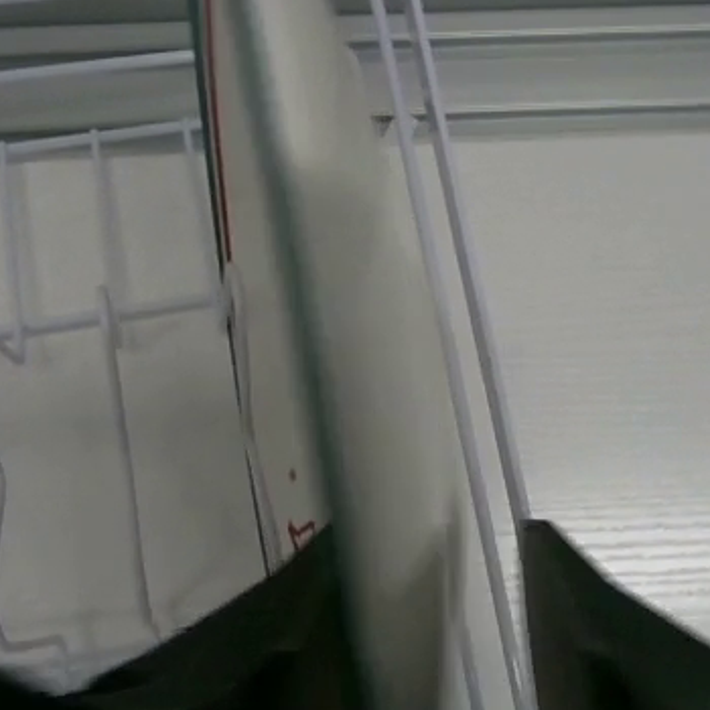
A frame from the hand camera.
### If the end effector travels 2 in straight along where it's pointed, does it stop short of the dish rack seen at (21,358)?
[1] Yes [2] No
1

### Should the end effector go left or right so it's aligned with the dish rack seen at (21,358)?
[1] left [2] right
1

